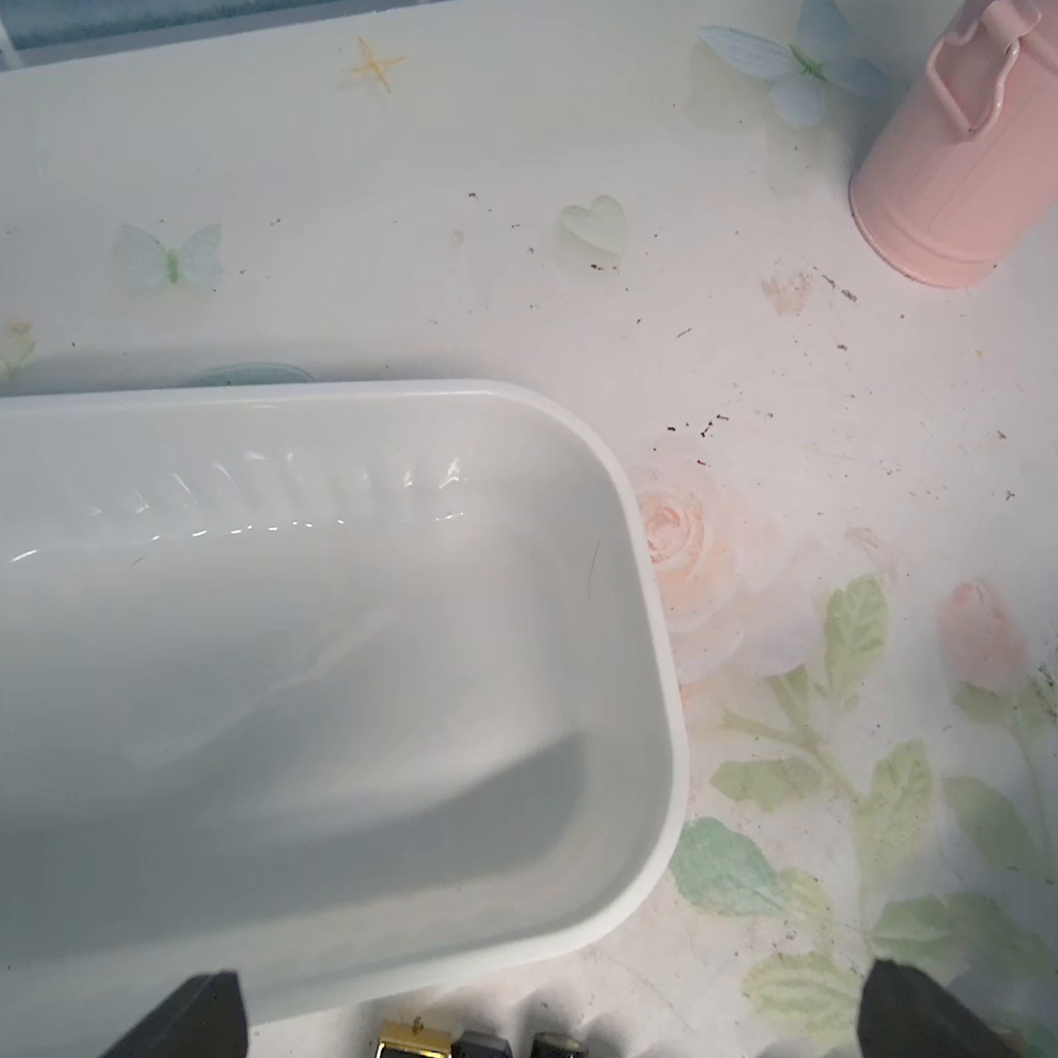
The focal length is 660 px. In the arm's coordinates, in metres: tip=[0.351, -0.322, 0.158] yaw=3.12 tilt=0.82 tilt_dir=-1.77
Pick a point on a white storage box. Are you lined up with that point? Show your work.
White storage box: pixel (648, 605)
Going straight down, the gripper lands at: (471, 907)
Offset right in the image: about 0.045 m
Offset up in the image: about 0.083 m
Image right, in the arm's axes = (cos(yaw), sin(yaw)) = (cos(3.12), sin(3.12)) = (-1.000, 0.022)
Image up, in the arm's axes = (-sin(yaw), cos(yaw)) = (-0.022, -1.000)
Move = offset right * image right + offset up * image up = 0.045 * (-1.000, 0.022) + 0.083 * (-0.022, -1.000) = (-0.047, -0.082) m
Target = tip + move = (0.351, -0.322) + (-0.047, -0.082) = (0.304, -0.404) m
Distance to move = sqrt((-0.047)^2 + (-0.082)^2) = 0.095 m
Lined up (within 0.02 m)? 0.095 >= 0.02, so no
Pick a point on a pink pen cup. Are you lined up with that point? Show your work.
Pink pen cup: pixel (987, 156)
Going straight down, the gripper lands at: (471, 907)
Offset right in the image: about 0.212 m
Offset up in the image: about 0.291 m
Image right, in the arm's axes = (cos(yaw), sin(yaw)) = (cos(3.12), sin(3.12)) = (-1.000, 0.022)
Image up, in the arm's axes = (-sin(yaw), cos(yaw)) = (-0.022, -1.000)
Move = offset right * image right + offset up * image up = 0.212 * (-1.000, 0.022) + 0.291 * (-0.022, -1.000) = (-0.218, -0.286) m
Target = tip + move = (0.351, -0.322) + (-0.218, -0.286) = (0.133, -0.608) m
Distance to move = sqrt((-0.218)^2 + (-0.286)^2) = 0.360 m
Lined up (within 0.02 m)? 0.360 >= 0.02, so no
